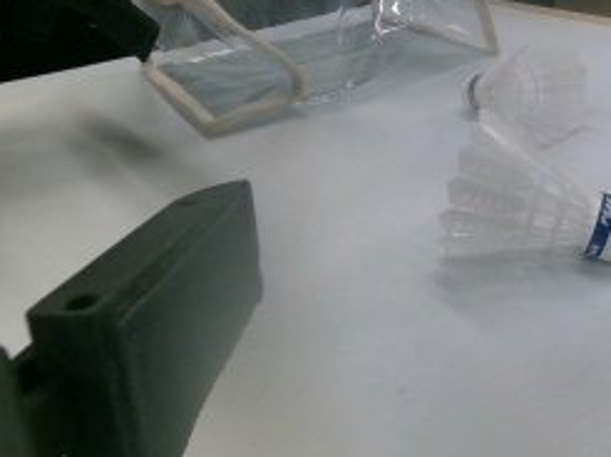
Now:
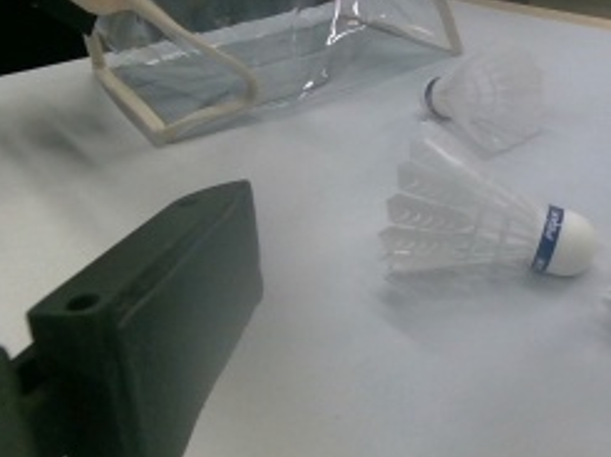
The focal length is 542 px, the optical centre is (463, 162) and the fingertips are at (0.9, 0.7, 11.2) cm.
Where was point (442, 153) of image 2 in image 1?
[499, 139]
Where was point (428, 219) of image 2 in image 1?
[487, 202]
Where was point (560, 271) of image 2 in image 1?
out of view
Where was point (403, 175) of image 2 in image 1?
[464, 159]
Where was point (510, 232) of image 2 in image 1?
[565, 218]
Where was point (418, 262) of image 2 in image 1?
[474, 245]
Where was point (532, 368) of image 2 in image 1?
[591, 349]
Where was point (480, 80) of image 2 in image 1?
[523, 77]
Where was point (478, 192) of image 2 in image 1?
[534, 177]
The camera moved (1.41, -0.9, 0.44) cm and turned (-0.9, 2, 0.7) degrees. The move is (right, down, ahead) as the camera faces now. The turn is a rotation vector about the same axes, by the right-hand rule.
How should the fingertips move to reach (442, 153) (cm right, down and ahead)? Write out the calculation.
Same point in image 1: (499, 139)
Lens distortion: small
With the camera's turn undone = (499, 139) rotated by (0.9, -2, -0.7) degrees = (480, 130)
Disparity in x = 480 − 442 = 38 px
Pixels from centre = 480 − 463 = 17 px
Depth = (focal length × move right − pixels from centre × move ahead) / disparity = (542 × 1.41 − 17 × 0.44) / 38 = (764.22 − 7.48) / 38 = 756.74 / 38 = 19.9 cm
Right of the camera = (x − centre x) × depth / focal length = (442 − 463) × 19.9 / 542 = -0.8 cm
Down from the camera = (y − centre y) × depth / focal length = (153 − 162) × 19.9 / 542 = -0.3 cm
Offset = (right, down, depth) − fingertips = (-0.8, -0.3, 19.9) − (0.9, 0.7, 11.2) = (-1.7, -1.0, 8.7) cm
Between the fingers? no
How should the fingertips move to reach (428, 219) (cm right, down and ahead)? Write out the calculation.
Same point in image 1: (487, 202)
Lens distortion: small
With the camera's turn undone = (487, 202) rotated by (0.9, -2, -0.7) degrees = (468, 193)
Disparity in x = 468 − 428 = 40 px
Pixels from centre = 468 − 463 = 5 px
Depth = (focal length × move right − pixels from centre × move ahead) / disparity = (542 × 1.41 − 5 × 0.44) / 40 = (764.22 − 2.2) / 40 = 762.02 / 40 = 19.1 cm
Right of the camera = (x − centre x) × depth / focal length = (428 − 463) × 19.1 / 542 = -1.2 cm
Down from the camera = (y − centre y) × depth / focal length = (219 − 162) × 19.1 / 542 = 2.0 cm
Offset = (right, down, depth) − fingertips = (-1.2, 2.0, 19.1) − (0.9, 0.7, 11.2) = (-2.1, 1.3, 7.9) cm
Between the fingers? no
